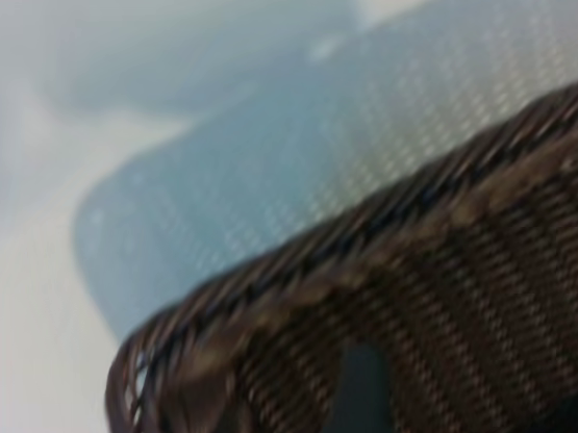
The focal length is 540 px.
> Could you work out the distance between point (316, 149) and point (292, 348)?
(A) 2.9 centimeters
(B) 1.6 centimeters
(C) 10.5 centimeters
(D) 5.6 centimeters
(C)
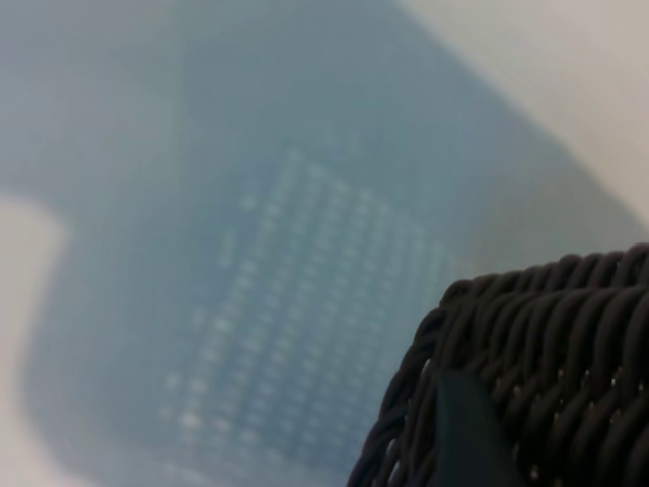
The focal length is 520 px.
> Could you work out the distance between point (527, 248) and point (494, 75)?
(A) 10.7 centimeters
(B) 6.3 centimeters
(A)
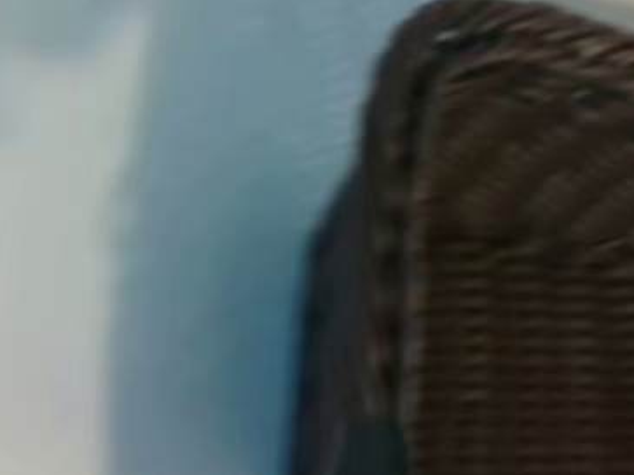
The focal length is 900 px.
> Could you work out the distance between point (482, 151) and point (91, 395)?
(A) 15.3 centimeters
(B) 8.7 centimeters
(A)
